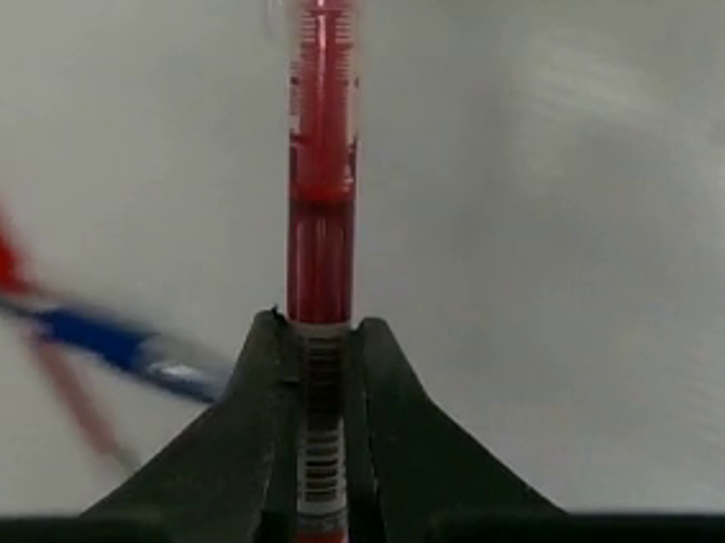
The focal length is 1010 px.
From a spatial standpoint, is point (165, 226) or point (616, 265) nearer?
point (616, 265)

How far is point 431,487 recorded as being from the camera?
0.087 meters

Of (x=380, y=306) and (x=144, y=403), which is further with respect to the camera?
(x=144, y=403)

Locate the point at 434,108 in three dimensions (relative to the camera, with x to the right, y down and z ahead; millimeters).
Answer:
(19, -42, 260)

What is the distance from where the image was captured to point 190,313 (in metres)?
0.290

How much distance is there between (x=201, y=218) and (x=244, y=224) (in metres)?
0.013

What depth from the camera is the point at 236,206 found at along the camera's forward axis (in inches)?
11.03

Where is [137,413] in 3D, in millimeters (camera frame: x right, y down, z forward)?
(-66, 41, 300)

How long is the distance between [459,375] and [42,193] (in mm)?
134

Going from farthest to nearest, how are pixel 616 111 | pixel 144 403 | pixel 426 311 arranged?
pixel 144 403
pixel 426 311
pixel 616 111

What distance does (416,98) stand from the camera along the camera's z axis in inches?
10.28

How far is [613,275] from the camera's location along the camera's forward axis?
254 mm

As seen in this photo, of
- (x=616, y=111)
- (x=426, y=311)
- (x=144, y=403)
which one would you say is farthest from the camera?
(x=144, y=403)

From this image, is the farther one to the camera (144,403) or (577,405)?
(144,403)

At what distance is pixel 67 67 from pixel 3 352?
0.090 m

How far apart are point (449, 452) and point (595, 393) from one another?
0.566 ft

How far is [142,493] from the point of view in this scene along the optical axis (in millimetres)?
86

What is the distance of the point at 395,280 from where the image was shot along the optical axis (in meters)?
0.271

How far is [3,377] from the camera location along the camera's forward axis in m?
0.311

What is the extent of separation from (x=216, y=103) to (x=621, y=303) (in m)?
0.121

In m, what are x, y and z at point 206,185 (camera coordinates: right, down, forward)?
(-0.044, -0.024, 0.282)

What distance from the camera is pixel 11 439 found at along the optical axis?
31.4 centimetres

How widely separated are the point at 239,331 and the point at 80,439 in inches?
2.52
